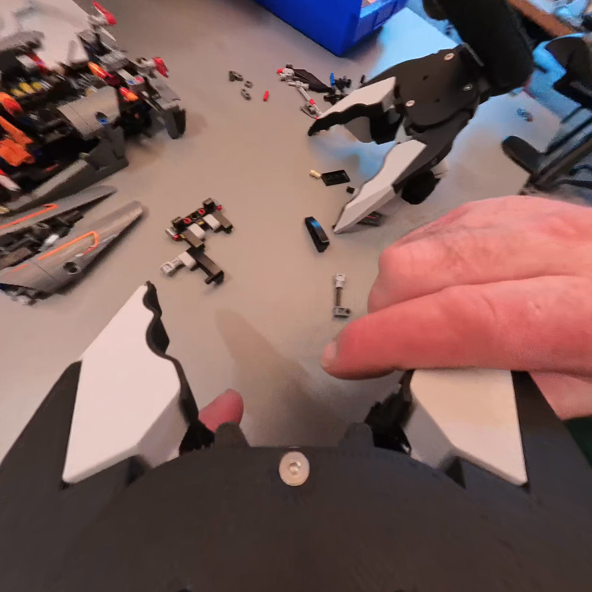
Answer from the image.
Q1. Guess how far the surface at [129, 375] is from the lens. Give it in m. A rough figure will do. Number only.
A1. 0.07

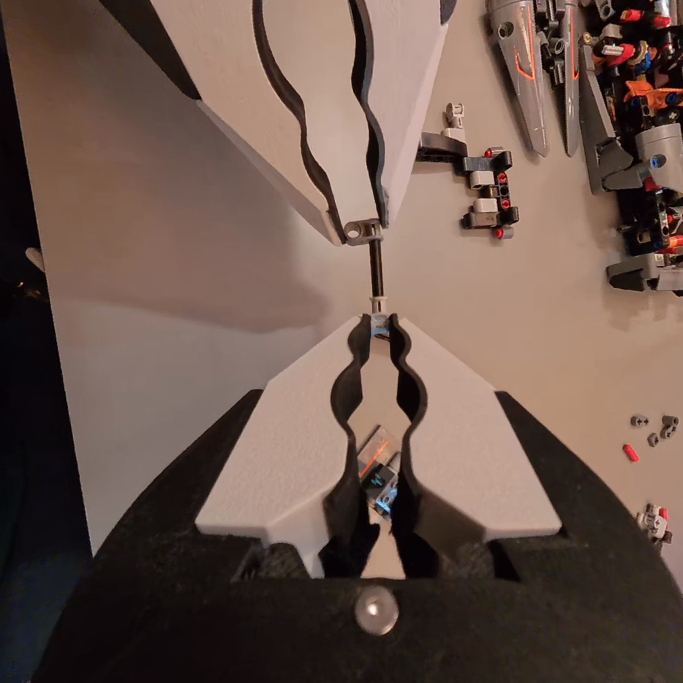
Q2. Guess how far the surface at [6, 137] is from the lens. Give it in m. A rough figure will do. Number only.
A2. 0.22

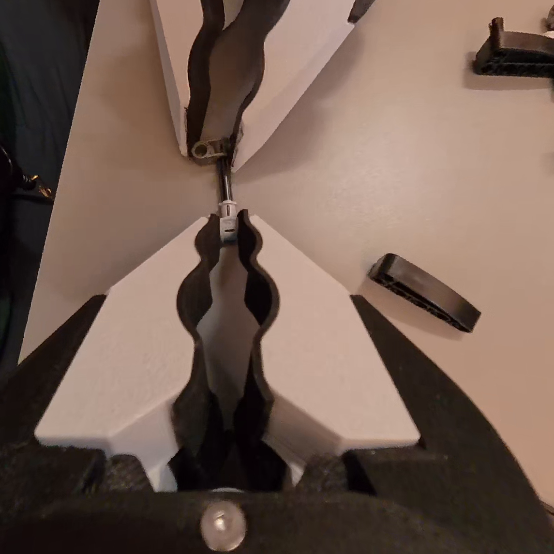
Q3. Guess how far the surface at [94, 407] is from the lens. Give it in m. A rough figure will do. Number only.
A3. 0.07

